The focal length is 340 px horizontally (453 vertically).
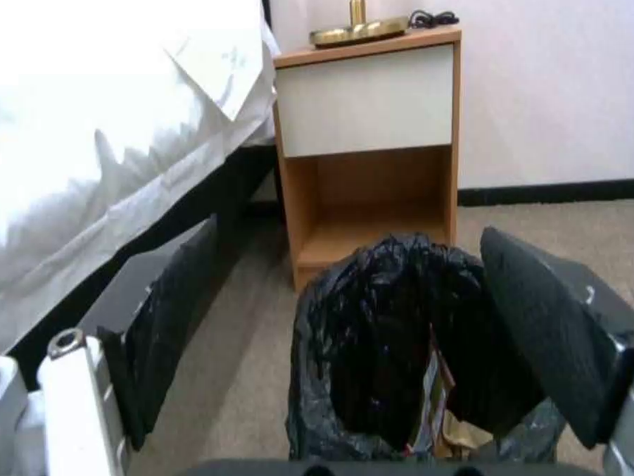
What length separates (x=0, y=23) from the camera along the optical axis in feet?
1.039

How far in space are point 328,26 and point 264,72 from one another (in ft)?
1.613

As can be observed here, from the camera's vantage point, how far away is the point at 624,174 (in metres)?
0.999

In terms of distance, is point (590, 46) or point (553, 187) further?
point (553, 187)

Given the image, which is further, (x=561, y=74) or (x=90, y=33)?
(x=561, y=74)

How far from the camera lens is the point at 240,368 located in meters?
0.733

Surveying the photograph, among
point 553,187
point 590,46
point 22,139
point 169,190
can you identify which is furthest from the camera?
point 553,187

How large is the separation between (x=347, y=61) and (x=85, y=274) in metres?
0.546

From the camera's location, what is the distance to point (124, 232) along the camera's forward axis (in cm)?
41.0

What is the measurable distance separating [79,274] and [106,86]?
0.154m

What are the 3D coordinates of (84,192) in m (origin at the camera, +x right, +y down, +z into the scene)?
(-0.233, -0.034, 0.345)

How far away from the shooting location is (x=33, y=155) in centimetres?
29.8

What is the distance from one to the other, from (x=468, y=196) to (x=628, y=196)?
451 millimetres

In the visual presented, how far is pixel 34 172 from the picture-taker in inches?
11.63

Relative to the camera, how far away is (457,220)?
42.29 inches

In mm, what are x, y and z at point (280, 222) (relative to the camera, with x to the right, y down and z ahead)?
(-132, -43, 1240)

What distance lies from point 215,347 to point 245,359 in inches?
3.44

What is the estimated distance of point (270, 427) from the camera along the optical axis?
61.9 centimetres

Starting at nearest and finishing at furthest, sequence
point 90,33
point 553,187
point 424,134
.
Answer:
point 90,33, point 424,134, point 553,187

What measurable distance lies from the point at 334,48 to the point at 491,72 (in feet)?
1.776

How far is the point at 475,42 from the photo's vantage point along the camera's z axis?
97.4cm

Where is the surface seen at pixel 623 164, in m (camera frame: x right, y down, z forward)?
(0.899, -0.162, 0.990)

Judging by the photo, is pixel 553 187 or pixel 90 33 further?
pixel 553 187
